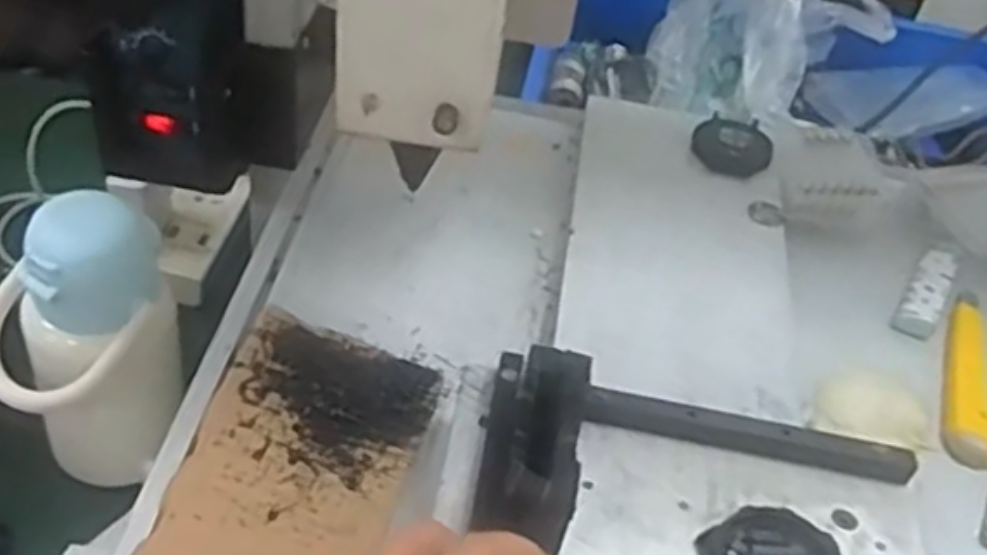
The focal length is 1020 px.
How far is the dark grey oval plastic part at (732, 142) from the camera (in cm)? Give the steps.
Edge pixels: (691, 137), (772, 158)
True span ≈ 5.1 cm
Apparent span = √((772 - 691)² + (158 - 137)²) = 84 px
Depth = focal length · true span / apparent span = 1020 · 5.1 / 84 = 61.9 cm
